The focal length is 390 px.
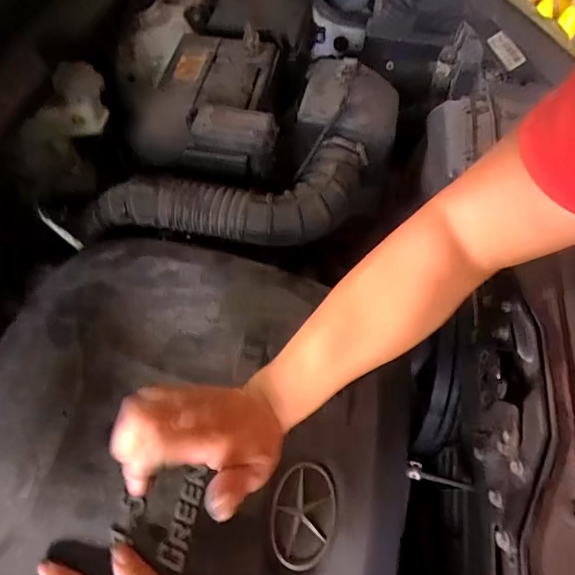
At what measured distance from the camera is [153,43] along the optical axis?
0.711 m

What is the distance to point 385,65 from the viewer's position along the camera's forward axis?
76.9 cm

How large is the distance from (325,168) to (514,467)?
0.412m

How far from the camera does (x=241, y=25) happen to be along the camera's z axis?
0.705 meters

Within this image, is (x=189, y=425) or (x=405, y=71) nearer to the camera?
(x=189, y=425)

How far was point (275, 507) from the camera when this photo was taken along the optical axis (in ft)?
1.235

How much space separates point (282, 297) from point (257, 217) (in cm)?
12.4

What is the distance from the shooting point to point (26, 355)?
1.419 feet

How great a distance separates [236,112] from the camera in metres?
0.523

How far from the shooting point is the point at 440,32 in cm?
69.1

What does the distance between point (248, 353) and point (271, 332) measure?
3.5 cm

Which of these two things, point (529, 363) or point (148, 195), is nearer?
point (529, 363)

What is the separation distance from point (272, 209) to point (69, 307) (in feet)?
0.900

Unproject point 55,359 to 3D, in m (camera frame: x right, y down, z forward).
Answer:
(-0.254, 0.079, 0.428)

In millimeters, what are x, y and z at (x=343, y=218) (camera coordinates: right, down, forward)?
(79, -97, 548)

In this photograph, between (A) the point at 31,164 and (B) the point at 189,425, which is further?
(A) the point at 31,164

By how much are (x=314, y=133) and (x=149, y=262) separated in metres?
0.301

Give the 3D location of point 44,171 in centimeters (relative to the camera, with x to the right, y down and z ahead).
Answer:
(-37.9, -18.1, 60.8)

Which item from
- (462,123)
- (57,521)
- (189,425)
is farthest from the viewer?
(462,123)

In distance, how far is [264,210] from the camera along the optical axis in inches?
20.23

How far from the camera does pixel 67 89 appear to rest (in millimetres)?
496

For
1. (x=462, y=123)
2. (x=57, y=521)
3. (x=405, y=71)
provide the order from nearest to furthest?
(x=57, y=521)
(x=462, y=123)
(x=405, y=71)

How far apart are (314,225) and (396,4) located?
0.452 meters
